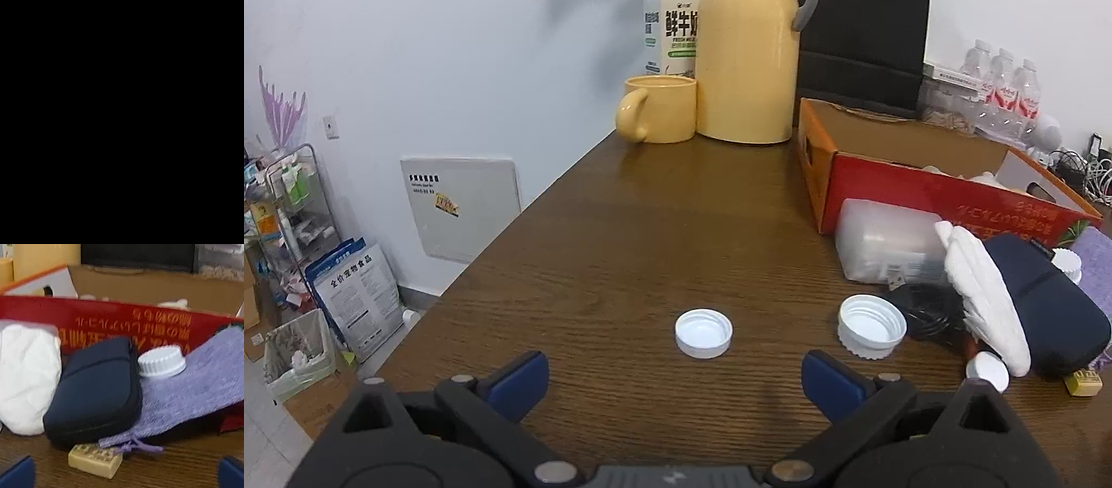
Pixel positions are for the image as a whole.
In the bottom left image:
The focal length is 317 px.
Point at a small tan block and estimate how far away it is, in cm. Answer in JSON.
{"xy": [95, 459], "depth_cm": 19.7}
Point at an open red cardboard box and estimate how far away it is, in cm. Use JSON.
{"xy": [128, 322], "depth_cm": 31.8}
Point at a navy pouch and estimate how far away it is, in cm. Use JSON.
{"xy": [96, 390], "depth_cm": 21.9}
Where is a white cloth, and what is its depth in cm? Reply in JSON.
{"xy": [15, 378], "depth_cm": 24.8}
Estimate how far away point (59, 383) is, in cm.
26.4
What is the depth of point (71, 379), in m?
0.251
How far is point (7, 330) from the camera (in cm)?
27.8
